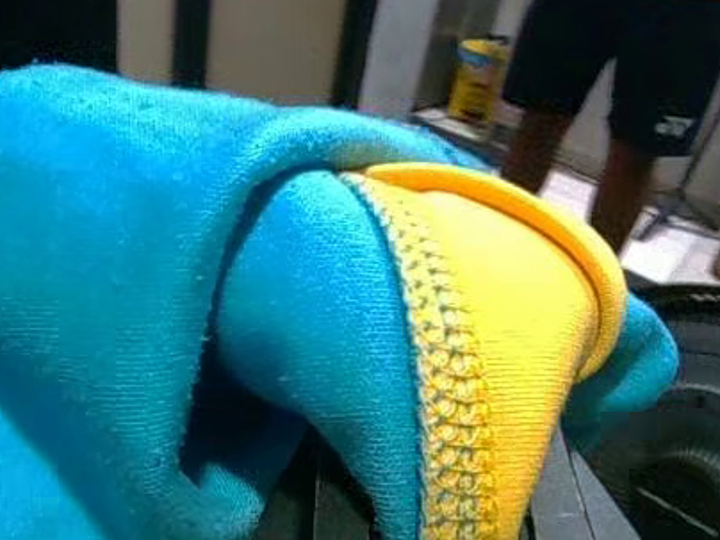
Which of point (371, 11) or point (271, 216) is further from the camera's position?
point (371, 11)

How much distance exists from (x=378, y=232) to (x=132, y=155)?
2.8 centimetres

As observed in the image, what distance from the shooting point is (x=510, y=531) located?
0.216 ft

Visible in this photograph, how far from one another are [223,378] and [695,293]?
540mm

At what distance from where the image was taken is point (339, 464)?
7.8 centimetres

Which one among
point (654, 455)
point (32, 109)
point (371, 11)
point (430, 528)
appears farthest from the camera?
point (371, 11)

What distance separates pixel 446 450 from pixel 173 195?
37mm

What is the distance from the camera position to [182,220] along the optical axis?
7.3 centimetres

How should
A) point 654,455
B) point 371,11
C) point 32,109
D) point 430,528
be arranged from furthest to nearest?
point 371,11 → point 654,455 → point 32,109 → point 430,528

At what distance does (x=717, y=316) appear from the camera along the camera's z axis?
1.790ft

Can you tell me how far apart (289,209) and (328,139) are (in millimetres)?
11

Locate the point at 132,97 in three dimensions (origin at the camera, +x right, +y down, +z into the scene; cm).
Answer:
(-2.7, -2.1, 8.7)

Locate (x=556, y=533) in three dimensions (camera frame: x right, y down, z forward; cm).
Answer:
(1.9, 2.5, 7.0)

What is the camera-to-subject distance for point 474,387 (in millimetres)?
64

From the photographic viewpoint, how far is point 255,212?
0.247 ft

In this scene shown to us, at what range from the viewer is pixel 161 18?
101.5 centimetres

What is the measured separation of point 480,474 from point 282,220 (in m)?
0.031

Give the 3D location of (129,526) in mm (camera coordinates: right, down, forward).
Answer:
(-25, 28, 78)

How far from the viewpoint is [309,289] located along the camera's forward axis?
2.73 inches

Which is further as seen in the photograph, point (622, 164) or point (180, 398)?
point (622, 164)

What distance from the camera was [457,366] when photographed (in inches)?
2.54

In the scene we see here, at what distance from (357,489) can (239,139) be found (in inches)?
1.51

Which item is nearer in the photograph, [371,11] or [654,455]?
[654,455]
